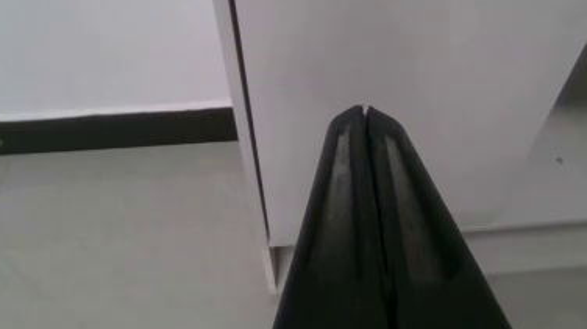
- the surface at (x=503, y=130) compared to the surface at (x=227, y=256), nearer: The surface at (x=503, y=130)
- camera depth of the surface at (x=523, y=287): 67.8 centimetres
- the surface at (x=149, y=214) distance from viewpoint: 75.4 centimetres
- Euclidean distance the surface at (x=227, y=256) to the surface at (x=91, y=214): 21.3 centimetres
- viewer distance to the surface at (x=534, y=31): 34.2 centimetres
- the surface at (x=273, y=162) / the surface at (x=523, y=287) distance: 44.2 centimetres
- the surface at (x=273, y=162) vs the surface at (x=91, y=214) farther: The surface at (x=91, y=214)
